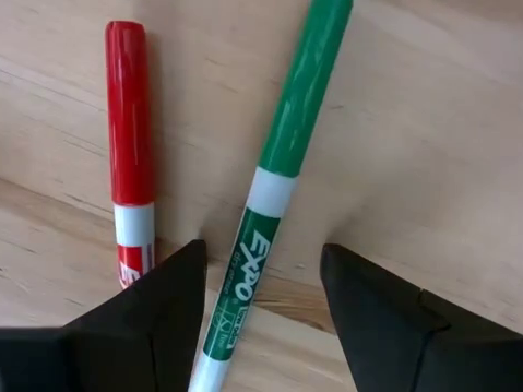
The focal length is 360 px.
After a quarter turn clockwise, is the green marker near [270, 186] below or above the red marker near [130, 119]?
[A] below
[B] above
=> A
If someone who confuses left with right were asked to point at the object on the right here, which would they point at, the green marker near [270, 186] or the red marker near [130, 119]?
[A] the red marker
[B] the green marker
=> A
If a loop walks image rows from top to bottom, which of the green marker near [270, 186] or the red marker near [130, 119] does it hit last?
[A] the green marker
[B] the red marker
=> A
